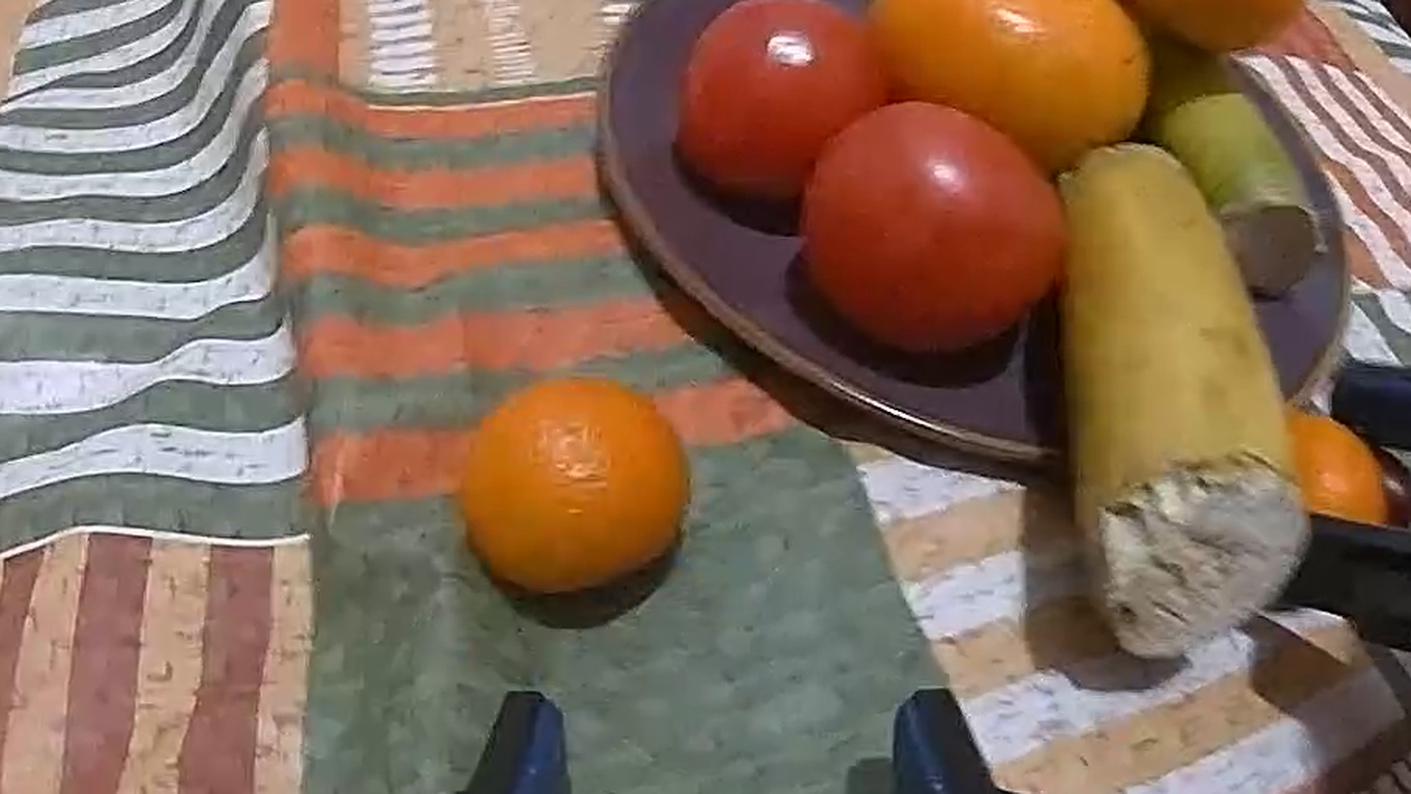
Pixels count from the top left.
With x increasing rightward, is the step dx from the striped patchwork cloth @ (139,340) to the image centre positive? yes
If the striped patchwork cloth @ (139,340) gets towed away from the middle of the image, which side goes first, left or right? left
